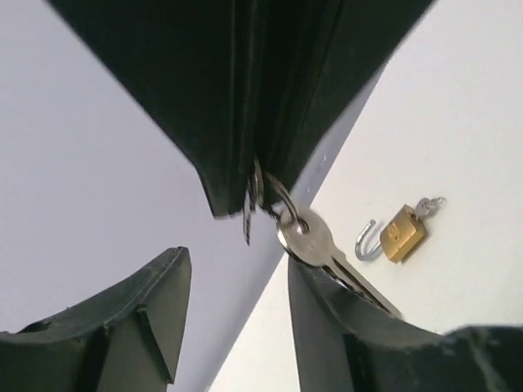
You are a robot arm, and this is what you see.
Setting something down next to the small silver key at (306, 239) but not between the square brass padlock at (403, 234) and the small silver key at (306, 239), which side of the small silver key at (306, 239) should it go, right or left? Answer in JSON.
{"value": "left"}
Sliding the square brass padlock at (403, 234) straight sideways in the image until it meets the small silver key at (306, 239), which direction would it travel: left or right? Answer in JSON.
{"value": "left"}
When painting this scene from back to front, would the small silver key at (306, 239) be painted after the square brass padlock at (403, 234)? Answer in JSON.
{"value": "yes"}
